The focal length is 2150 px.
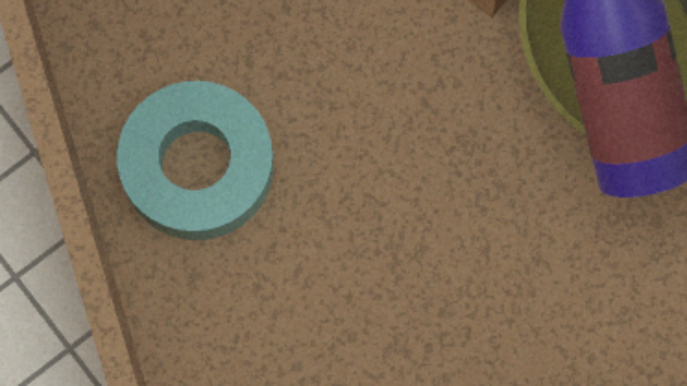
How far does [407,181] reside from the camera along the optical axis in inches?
37.94

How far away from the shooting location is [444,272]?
37.54 inches

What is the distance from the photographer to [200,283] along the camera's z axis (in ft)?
3.127

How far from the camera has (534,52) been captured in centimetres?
94.1
